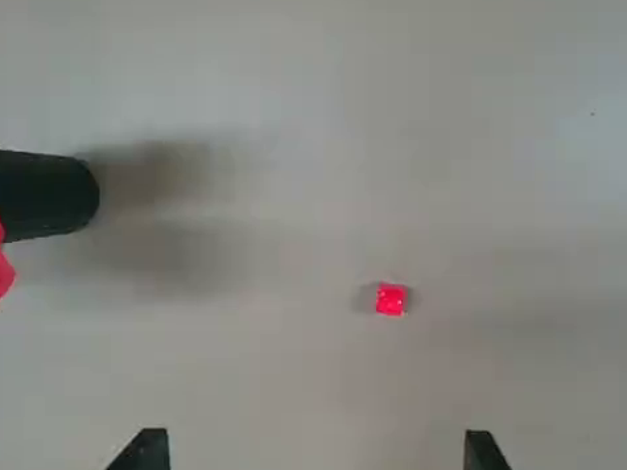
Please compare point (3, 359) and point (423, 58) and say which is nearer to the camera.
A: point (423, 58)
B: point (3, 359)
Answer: A
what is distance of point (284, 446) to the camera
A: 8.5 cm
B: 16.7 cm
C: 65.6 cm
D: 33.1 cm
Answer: C
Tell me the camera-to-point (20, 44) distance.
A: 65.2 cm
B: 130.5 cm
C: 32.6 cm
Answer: A
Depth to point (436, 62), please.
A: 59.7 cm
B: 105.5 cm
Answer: A
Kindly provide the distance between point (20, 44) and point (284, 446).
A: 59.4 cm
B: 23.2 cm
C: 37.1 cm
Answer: A
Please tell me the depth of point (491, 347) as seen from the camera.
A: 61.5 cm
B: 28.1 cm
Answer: A
